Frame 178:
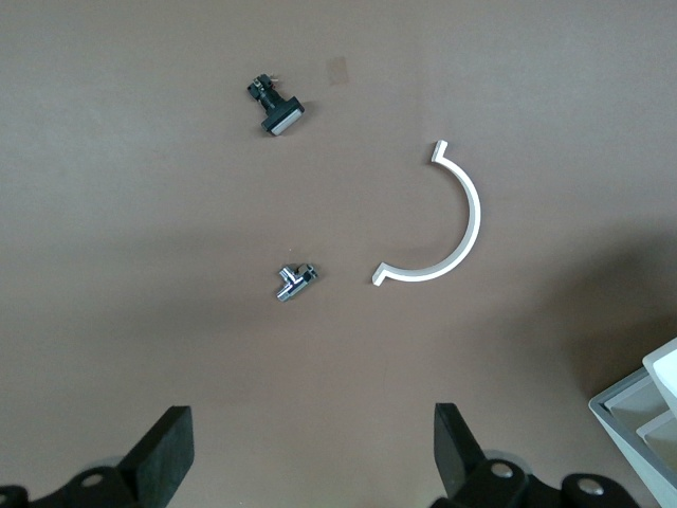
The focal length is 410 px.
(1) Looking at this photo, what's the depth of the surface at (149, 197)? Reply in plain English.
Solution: I'd say 512 mm.
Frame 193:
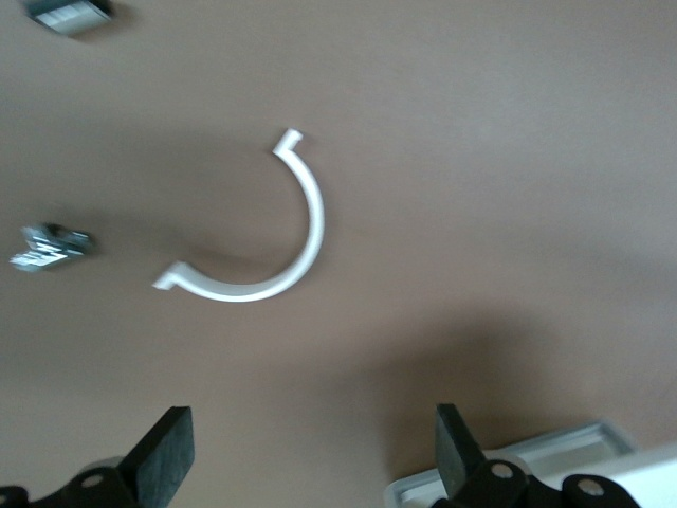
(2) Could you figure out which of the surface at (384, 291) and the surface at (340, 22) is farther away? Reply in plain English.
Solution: My answer is the surface at (384, 291).
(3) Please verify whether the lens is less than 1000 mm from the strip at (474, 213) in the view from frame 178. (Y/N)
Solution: Y.
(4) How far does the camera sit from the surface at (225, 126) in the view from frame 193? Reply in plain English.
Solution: It's roughly 361 mm from the lens.
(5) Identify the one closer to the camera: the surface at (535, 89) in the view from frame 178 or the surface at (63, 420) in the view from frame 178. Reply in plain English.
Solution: the surface at (535, 89) in the view from frame 178
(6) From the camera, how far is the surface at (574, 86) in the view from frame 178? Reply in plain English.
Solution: 484 mm.
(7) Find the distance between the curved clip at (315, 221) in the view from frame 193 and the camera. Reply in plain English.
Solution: 378 mm from the camera.
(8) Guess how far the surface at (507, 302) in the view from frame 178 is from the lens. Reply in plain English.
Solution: 551 mm.
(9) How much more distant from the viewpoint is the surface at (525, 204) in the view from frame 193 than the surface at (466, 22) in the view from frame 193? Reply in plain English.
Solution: 59 mm farther.
